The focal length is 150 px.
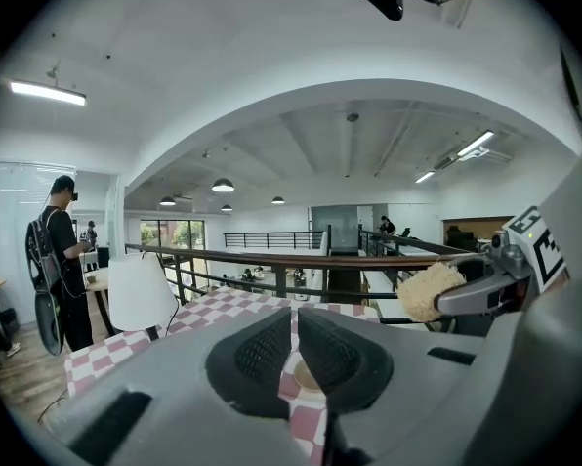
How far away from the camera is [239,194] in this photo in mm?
7337

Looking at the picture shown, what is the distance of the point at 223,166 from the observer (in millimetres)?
4714

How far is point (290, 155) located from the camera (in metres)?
4.503

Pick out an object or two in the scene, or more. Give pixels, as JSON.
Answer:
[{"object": "bowl", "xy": [304, 380]}, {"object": "scrubber", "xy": [429, 290]}]

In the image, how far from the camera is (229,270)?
7099 mm

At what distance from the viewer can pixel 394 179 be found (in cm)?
544.5

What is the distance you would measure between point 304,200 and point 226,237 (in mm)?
4924

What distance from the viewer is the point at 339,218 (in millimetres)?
6474

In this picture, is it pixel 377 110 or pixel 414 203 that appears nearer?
pixel 377 110

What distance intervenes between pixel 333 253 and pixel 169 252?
611.3 centimetres

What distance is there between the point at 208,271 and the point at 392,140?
9.723m

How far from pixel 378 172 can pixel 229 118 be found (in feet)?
19.805

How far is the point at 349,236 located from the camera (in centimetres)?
642.7

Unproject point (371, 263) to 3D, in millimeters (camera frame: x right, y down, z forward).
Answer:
(451, 170, 754)

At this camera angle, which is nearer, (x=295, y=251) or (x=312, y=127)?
(x=312, y=127)

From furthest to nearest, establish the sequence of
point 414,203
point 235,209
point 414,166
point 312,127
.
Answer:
point 235,209, point 414,203, point 414,166, point 312,127

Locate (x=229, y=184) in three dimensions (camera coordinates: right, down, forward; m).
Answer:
(-1.387, -1.111, 3.136)

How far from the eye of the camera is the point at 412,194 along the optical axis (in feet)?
17.211
